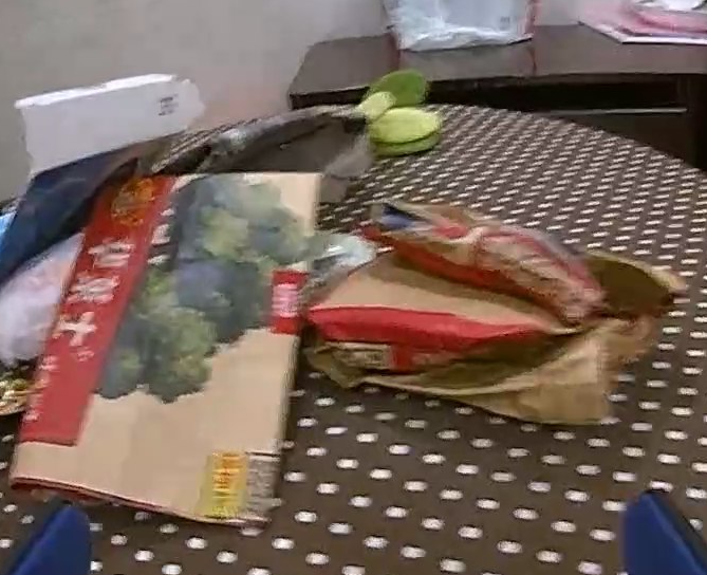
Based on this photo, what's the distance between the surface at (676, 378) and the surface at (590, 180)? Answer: About 17.9 cm.
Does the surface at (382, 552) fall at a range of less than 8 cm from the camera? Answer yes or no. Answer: No.
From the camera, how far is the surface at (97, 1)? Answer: About 114.9 cm.
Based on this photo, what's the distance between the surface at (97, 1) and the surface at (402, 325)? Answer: About 123.3 cm.
